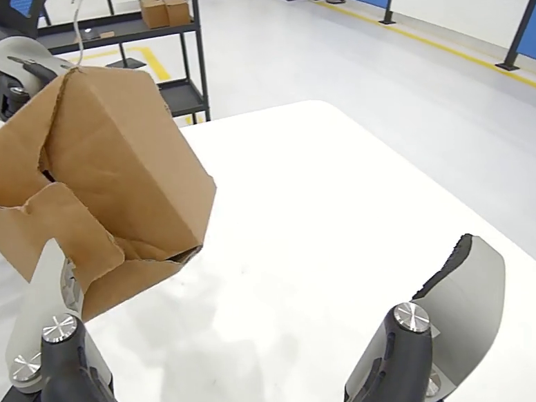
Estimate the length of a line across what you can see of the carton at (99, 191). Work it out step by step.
True span ≈ 9.2 cm
Edge pixels: (22, 107), (174, 273)
Span in pixels = sqrt((174 - 22)^2 + (273 - 107)^2) = 225 px
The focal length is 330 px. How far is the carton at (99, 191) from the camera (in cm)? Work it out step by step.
Distance from the camera = focal length * true span / span in pixels = 330 * 9.2 / 225 = 13.5 cm
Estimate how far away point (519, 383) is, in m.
0.306
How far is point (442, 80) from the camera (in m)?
2.209
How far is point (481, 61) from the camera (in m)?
2.410
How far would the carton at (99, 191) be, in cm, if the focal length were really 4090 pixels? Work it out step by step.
Distance from the camera = focal length * true span / span in pixels = 4090 * 9.2 / 225 = 167.2 cm
